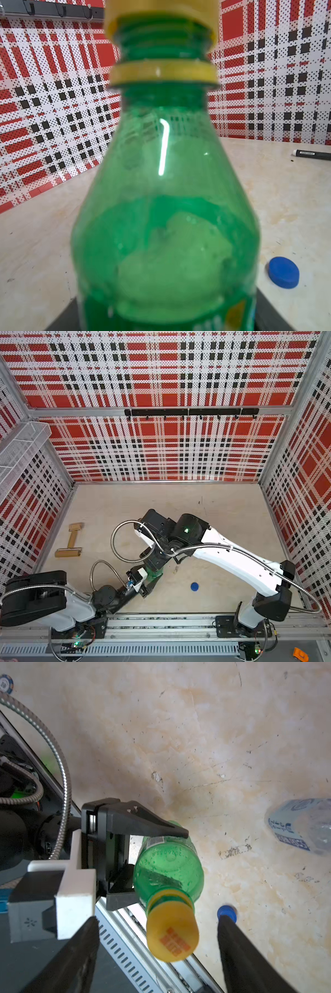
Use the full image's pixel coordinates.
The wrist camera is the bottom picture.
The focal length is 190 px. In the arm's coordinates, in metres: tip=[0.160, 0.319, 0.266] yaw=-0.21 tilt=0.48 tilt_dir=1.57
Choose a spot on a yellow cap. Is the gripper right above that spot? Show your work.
Yellow cap: at (171, 936)
Spot straight below the gripper: (159, 930)
Error right in the picture: about 0.006 m
Error up in the picture: about -0.001 m
Picture right, in the arm's axes = (cos(yaw), sin(yaw)) = (cos(-0.21), sin(-0.21)) = (0.978, -0.208)
Picture up, in the arm's axes = (-sin(yaw), cos(yaw)) = (0.208, 0.978)
Move = error right * picture right + error up * picture up = 0.006 * (0.978, -0.208) + (-0.001) * (0.208, 0.978) = (0.006, -0.002) m
Target = tip + move = (0.160, 0.319) + (0.006, -0.002) = (0.166, 0.317) m
Distance to move = sqrt(0.006^2 + (-0.002)^2) = 0.006 m
Lined up (within 0.02 m)? 0.006 < 0.02, so yes
